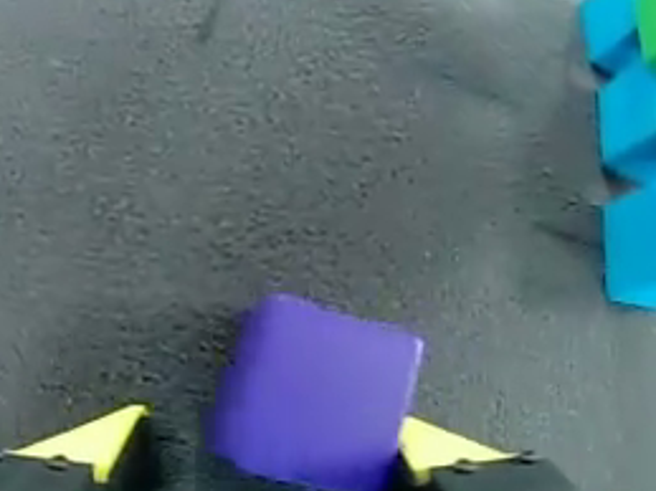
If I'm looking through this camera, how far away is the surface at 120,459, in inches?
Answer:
That's 3.3 in.
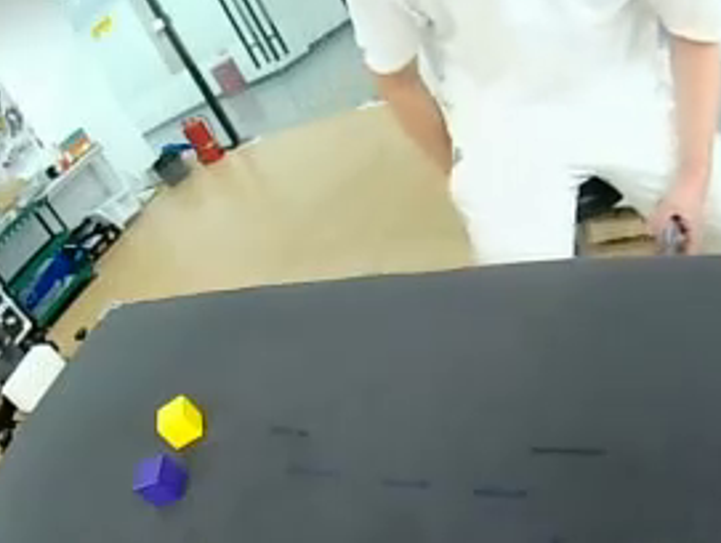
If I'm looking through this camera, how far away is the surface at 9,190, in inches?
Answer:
That's 161.7 in.
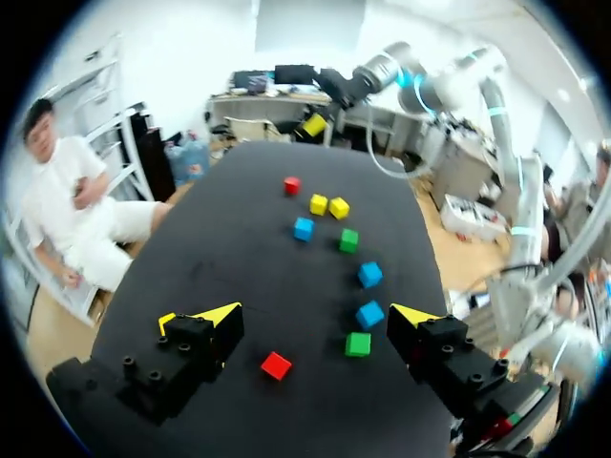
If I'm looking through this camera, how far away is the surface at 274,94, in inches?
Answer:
That's 79.7 in.
